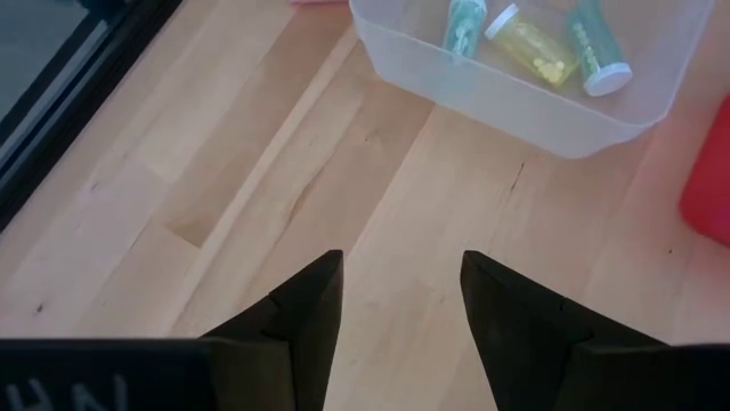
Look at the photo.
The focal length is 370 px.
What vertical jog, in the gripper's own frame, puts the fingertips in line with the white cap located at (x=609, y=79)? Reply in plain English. The vertical component of the white cap located at (x=609, y=79)'s offset from the gripper axis, in the wrist image, is 5.3 cm up.
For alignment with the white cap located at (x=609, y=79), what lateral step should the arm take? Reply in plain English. The lateral offset of the white cap located at (x=609, y=79) from the gripper fingertips is 14.9 cm right.
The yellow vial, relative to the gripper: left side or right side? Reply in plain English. With the gripper as reference, the yellow vial sits to the right.
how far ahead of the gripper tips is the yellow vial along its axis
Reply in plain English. The gripper's remaining advance to be level with the yellow vial is 19.9 cm.
